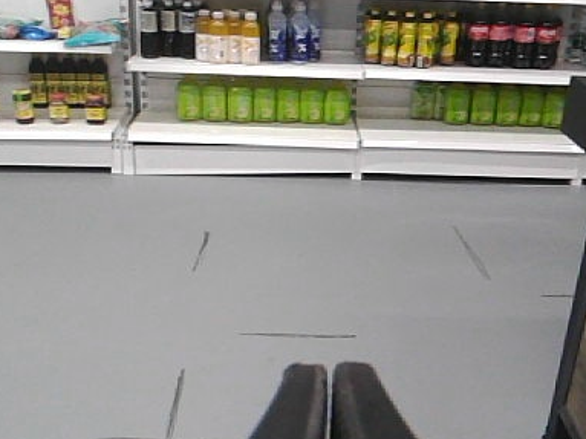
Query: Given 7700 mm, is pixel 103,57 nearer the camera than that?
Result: Yes.
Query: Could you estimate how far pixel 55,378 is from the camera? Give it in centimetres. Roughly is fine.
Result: 175
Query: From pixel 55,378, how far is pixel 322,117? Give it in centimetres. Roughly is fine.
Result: 175
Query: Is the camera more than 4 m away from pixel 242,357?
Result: No.
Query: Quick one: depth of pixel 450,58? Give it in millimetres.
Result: 3071
